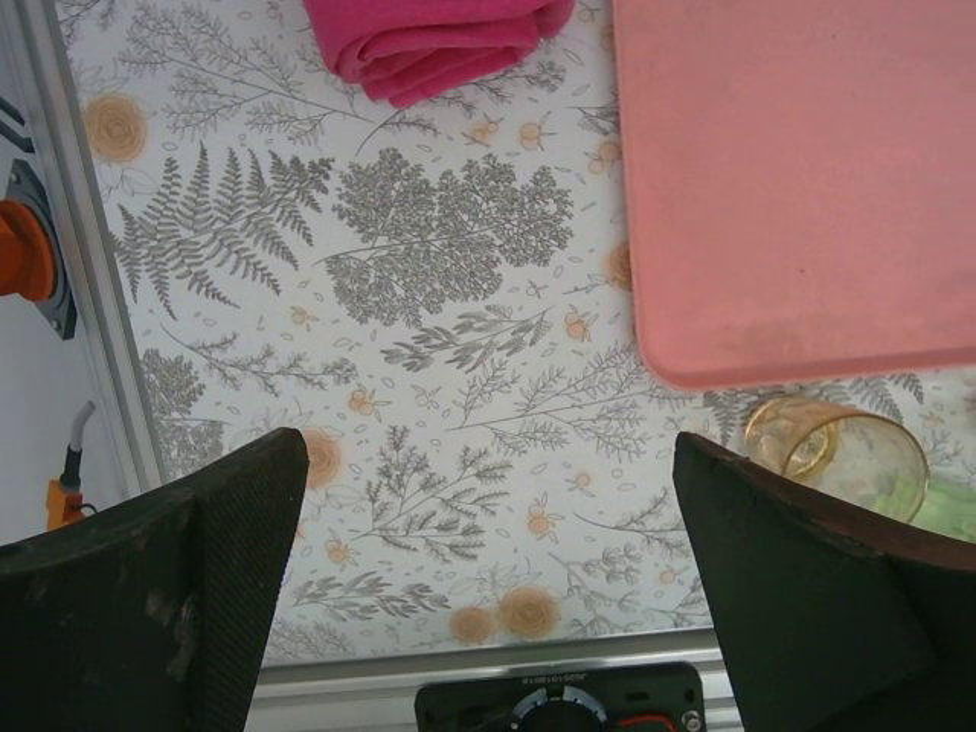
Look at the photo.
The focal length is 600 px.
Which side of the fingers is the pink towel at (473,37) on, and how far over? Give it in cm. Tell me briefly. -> Roughly 0.8 centimetres left for the pink towel.
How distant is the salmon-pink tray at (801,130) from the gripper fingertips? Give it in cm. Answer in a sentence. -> That's about 30.5 centimetres.
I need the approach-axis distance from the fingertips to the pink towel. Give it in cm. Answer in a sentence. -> That'd be 22.3 centimetres.
